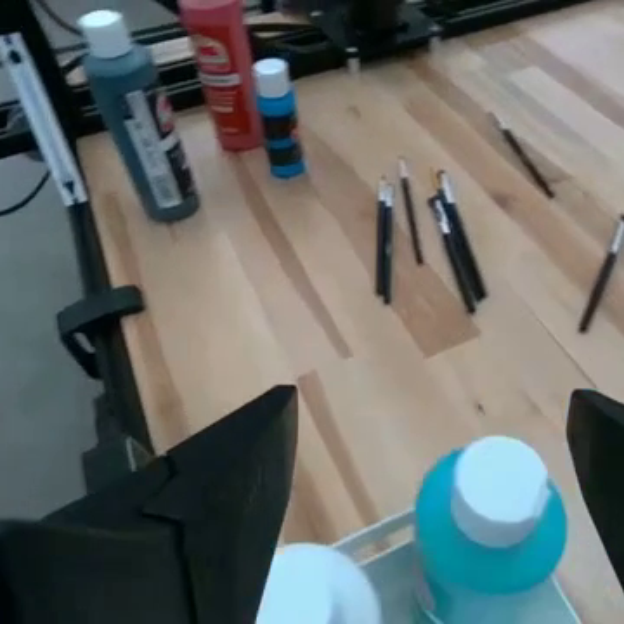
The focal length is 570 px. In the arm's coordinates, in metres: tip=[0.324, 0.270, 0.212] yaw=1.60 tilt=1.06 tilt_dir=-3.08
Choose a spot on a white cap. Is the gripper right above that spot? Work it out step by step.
White cap: at (491, 517)
Spot straight below the gripper: (433, 552)
Gap right in the picture: about 0.016 m
Gap up in the picture: about 0.002 m
Picture right, in the arm's axes = (cos(yaw), sin(yaw)) = (cos(1.60), sin(1.60)) = (-0.029, 1.000)
Picture up, in the arm's axes = (-sin(yaw), cos(yaw)) = (-1.000, -0.029)
Move = gap right * picture right + gap up * picture up = 0.016 * (-0.029, 1.000) + 0.002 * (-1.000, -0.029) = (-0.002, 0.016) m
Goal = tip + move = (0.324, 0.270) + (-0.002, 0.016) = (0.322, 0.286) m
Length of the move = sqrt((-0.002)^2 + 0.016^2) = 0.016 m
Lined up (within 0.02 m)? 0.016 < 0.02, so yes
